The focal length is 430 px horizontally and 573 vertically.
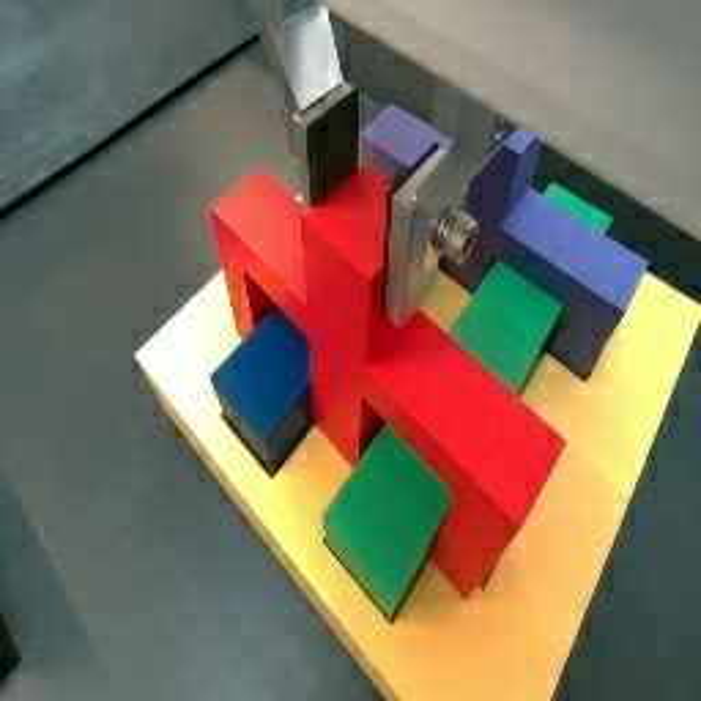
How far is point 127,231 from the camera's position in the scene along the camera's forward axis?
35.5 cm

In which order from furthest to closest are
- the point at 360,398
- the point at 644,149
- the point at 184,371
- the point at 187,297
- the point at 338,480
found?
1. the point at 187,297
2. the point at 184,371
3. the point at 338,480
4. the point at 360,398
5. the point at 644,149

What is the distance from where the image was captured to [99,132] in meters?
0.40

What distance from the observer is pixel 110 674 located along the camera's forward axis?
0.22 metres

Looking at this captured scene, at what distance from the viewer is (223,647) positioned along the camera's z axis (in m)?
0.22

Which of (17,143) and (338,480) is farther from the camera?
(17,143)

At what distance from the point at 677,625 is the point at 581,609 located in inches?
3.63

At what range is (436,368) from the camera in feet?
0.48

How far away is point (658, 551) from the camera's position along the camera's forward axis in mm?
237

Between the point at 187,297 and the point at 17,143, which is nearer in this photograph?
the point at 187,297

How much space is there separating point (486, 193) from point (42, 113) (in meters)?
0.39

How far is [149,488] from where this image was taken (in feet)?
0.85

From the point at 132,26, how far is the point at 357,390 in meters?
0.41

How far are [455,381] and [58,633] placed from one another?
0.23 metres

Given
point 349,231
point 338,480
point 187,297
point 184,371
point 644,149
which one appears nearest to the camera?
point 644,149

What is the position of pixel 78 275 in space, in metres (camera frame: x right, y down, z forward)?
(-0.210, -0.045, 0.336)

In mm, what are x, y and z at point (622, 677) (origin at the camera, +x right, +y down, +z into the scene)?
(140, 123, 212)

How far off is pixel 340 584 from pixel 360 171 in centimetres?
12.7

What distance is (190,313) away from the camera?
0.814ft

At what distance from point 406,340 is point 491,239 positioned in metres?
0.10

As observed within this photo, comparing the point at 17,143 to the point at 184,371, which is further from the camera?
the point at 17,143

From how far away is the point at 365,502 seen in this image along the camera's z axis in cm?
17.0

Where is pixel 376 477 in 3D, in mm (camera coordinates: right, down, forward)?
(14, 39, 175)
